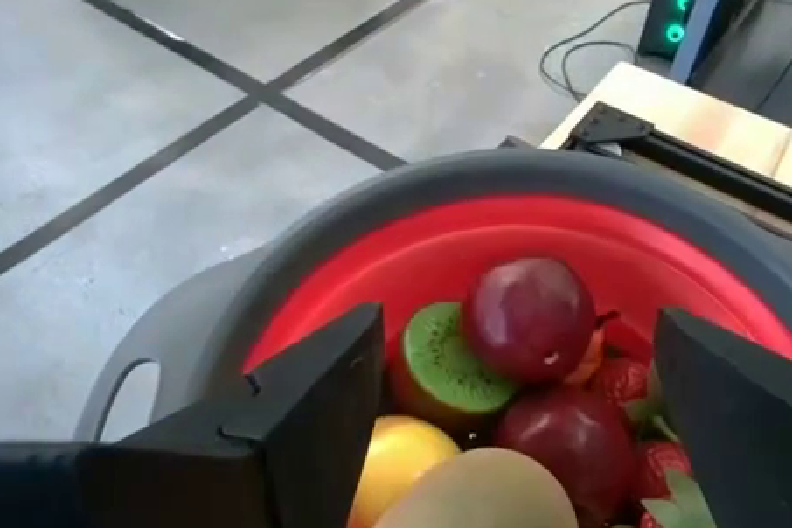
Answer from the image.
If the kiwi slice at (439, 359) and the strawberry at (625, 382) were packed into a tray keeping their left-to-right order from the photo, which end would the strawberry at (625, 382) go in, left or right?
right
Tallying items from right to left across the image, does the strawberry at (625, 382) get tallied before the kiwi slice at (439, 359)?
yes
